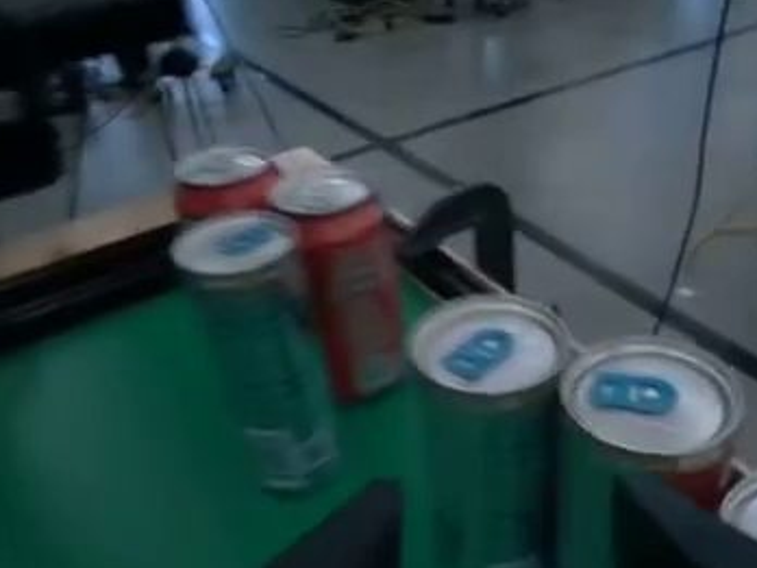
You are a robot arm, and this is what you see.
Picture this frame reflected across its vertical center line. On which side of the teal can near (x=647, y=392), left or right, does the red can near (x=323, y=196) land? Right.
In a depth visualization where nearer surfaces are drawn brighter, which would appear brighter, the red can near (x=323, y=196) or the teal can near (x=647, y=392)? The teal can.
If the robot collected items in top-down order as shown in the photo, which of the teal can near (x=647, y=392) or the red can near (x=323, y=196) would be collected earlier? The red can.
If I want to set a napkin beside the red can near (x=323, y=196) on the side away from the teal can near (x=647, y=392), which side of the red can near (x=323, y=196) is that in the image, right or left? Left.
If this picture were rotated 90 degrees counterclockwise, which of the teal can near (x=647, y=392) or the red can near (x=323, y=196) would be further left? The red can.
